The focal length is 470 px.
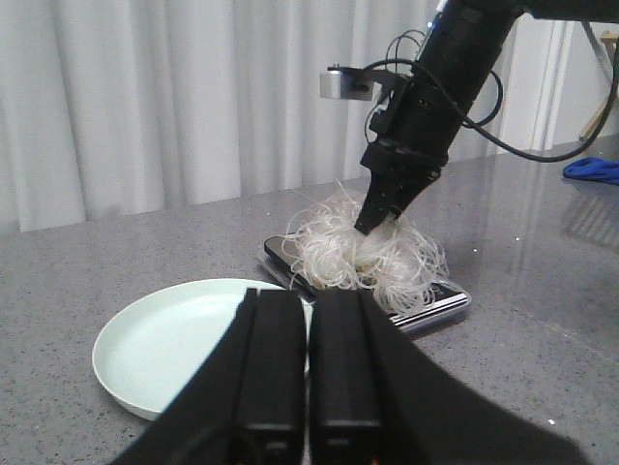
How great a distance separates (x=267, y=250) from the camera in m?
0.530

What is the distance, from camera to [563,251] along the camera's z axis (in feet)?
2.015

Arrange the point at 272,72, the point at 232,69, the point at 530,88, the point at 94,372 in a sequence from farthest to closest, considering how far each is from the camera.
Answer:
the point at 530,88
the point at 272,72
the point at 232,69
the point at 94,372

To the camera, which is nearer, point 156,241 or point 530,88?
point 156,241

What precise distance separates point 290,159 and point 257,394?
779mm

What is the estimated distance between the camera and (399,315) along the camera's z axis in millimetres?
427

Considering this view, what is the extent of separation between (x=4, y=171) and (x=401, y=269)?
534 millimetres

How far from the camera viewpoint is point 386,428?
0.241 ft

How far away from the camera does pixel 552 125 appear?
46.11 inches

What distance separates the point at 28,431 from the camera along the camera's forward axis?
32.4 centimetres

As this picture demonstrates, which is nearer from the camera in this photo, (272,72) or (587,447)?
(587,447)

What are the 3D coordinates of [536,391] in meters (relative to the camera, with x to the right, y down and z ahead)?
(0.173, 0.138, 0.366)

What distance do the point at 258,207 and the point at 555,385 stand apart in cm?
50.3

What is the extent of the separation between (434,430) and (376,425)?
0.014m

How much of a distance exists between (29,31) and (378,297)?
0.527 m

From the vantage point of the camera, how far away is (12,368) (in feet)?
1.265

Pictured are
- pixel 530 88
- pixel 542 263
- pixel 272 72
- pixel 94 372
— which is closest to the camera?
pixel 94 372

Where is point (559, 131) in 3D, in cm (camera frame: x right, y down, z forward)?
(63.0, -20.2, 121.0)

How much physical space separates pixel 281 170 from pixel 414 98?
0.482m

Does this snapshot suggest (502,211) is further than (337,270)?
Yes

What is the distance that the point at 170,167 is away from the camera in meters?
0.762

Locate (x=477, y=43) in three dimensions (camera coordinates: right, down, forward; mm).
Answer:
(130, -130, 372)

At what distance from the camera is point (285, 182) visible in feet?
2.822
